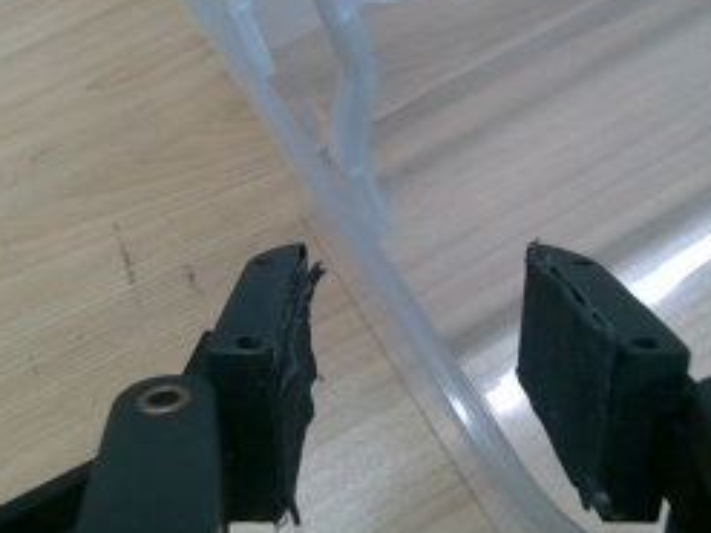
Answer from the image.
Input: From the camera, how far is the spot at [125, 50] (cm)? A rough figure will do.
Output: The depth of the spot at [125, 50] is 29 centimeters.
Input: From the camera, how far is the spot at [280, 496] (cm)? A rough figure will do.
Output: The depth of the spot at [280, 496] is 8 centimeters.
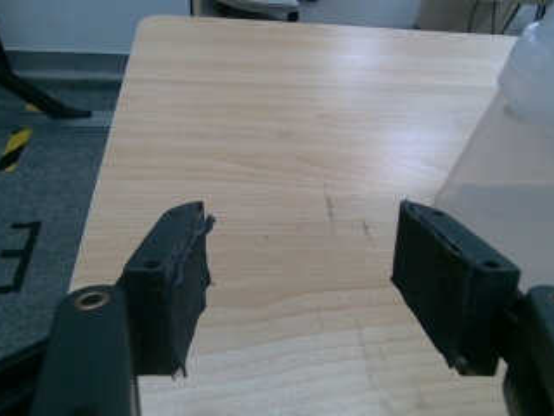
Input: From the camera, how far is the spot at [239, 195] (cm)? A rough figure will do.
Output: The depth of the spot at [239, 195] is 25 centimeters.
Input: From the camera, how far is the spot at [307, 340] (cm)? A rough figure will do.
Output: The depth of the spot at [307, 340] is 19 centimeters.
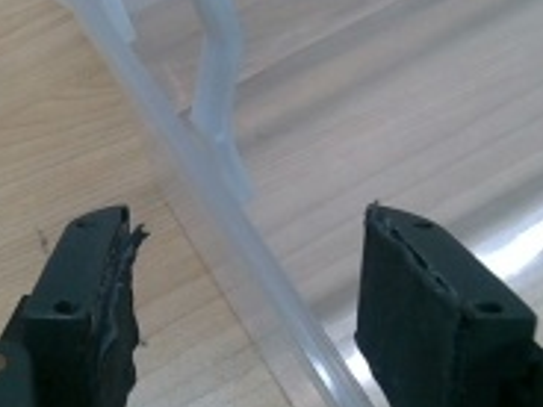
Input: From the camera, how far is the spot at [252, 319] (cm)? A rough figure will do.
Output: The depth of the spot at [252, 319] is 21 centimeters.
Input: From the camera, how far is the spot at [172, 281] (cm)? A rough figure will do.
Output: The depth of the spot at [172, 281] is 22 centimeters.
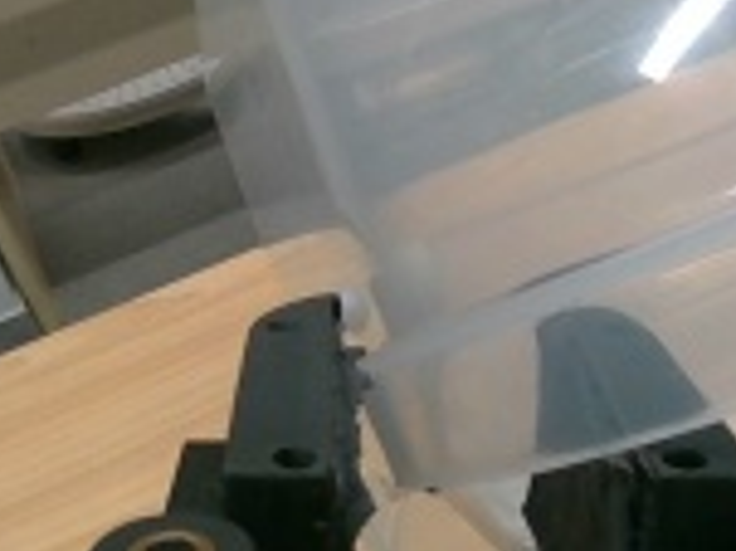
Input: From the camera, how far is the spot at [231, 358] (cm)? A rough figure will do.
Output: The depth of the spot at [231, 358] is 45 centimeters.
Input: From the camera, how far is the spot at [65, 138] (cm)? A rough figure will do.
Output: The depth of the spot at [65, 138] is 207 centimeters.
